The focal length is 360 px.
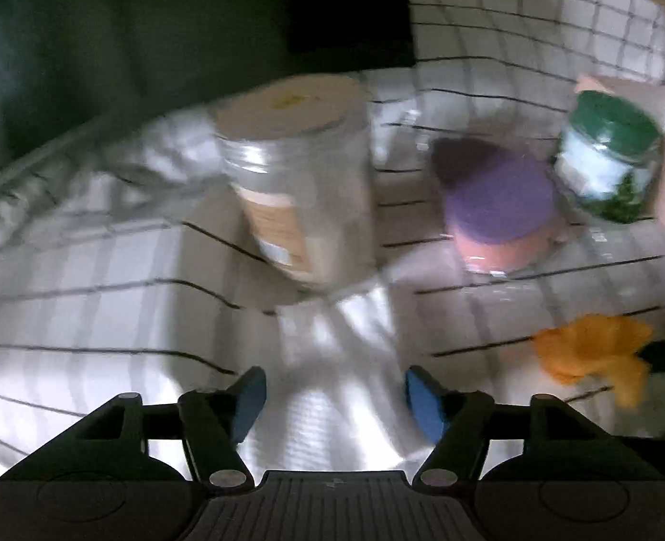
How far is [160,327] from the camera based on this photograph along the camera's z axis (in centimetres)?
16.7

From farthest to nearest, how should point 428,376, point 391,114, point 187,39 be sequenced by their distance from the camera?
point 391,114, point 187,39, point 428,376

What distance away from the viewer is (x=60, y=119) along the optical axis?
0.215m

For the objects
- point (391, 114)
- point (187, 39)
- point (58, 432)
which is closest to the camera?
point (58, 432)

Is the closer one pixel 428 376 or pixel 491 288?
pixel 428 376

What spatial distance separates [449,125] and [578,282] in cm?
16.8

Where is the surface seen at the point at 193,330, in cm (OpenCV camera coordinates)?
(-7.1, 3.0, 17.4)

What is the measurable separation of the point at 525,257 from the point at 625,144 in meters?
0.104

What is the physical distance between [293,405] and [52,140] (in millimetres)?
294

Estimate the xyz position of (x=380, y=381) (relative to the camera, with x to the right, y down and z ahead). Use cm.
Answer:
(2.4, 5.5, 17.2)

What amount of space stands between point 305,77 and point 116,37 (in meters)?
0.149

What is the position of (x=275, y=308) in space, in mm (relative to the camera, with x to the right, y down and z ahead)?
(-33, 22, 208)

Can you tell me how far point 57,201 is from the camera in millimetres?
297

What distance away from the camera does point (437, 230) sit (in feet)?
0.755

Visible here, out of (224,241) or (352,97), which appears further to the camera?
(224,241)

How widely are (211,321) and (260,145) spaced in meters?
0.097

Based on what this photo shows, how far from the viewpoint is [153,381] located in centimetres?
15.4

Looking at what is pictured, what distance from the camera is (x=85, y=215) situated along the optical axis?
26.7 cm

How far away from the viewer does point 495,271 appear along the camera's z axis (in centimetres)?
19.7

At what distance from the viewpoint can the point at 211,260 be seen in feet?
0.666

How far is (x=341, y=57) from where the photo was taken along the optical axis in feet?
0.667

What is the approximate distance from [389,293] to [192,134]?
23.6 centimetres

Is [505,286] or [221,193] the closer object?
[505,286]
